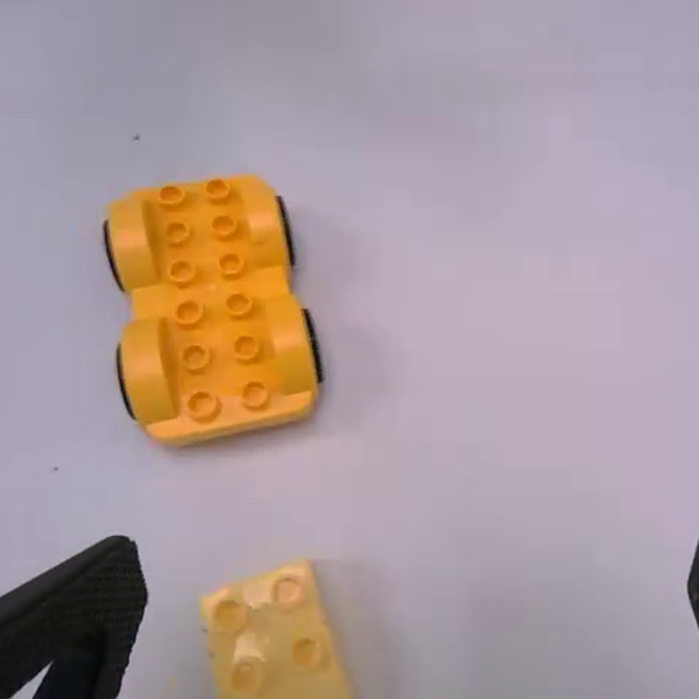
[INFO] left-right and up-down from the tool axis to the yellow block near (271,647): 39 mm left / 66 mm down
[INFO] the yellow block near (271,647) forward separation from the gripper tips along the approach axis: 34 mm
